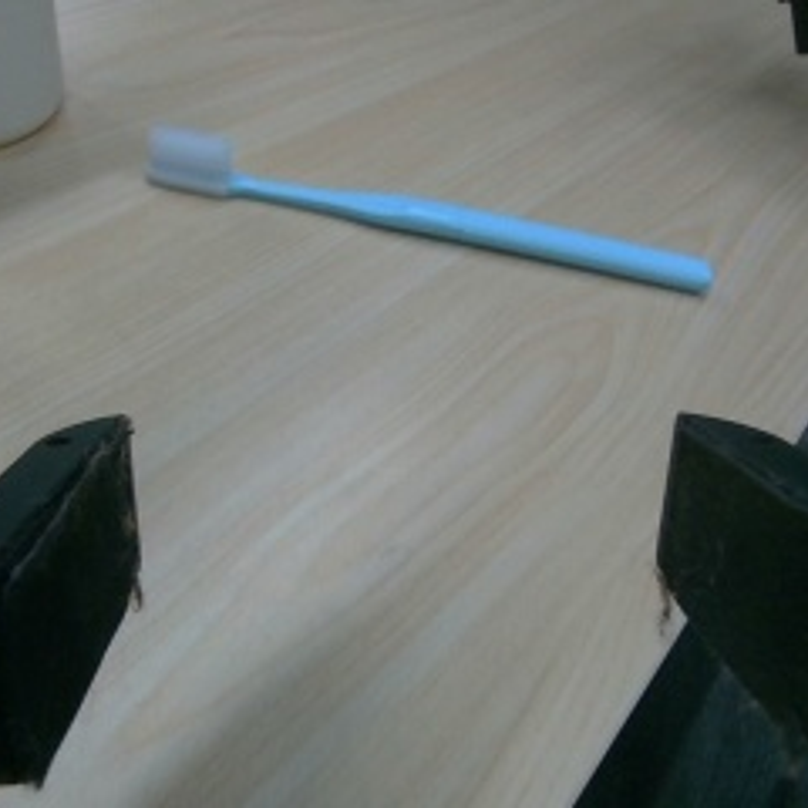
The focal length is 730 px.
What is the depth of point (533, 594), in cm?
16.1
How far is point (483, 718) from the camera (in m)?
0.14
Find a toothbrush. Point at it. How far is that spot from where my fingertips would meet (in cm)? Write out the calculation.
Where the fingertips would meet: pixel (405, 452), depth ≈ 11.4 cm
Toothbrush: pixel (193, 156), depth ≈ 23.2 cm
Forward = object depth - fingertip depth = 23.2 - 11.4 = 11.8 cm
Right of the fingertips ≈ -5.7 cm
Down from the fingertips ≈ -8.6 cm
Straight-line distance = √(forward² + right² + down²) = √(11.8² + (-5.7)² + (-8.6)²) = 15.7 cm
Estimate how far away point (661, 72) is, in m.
0.34
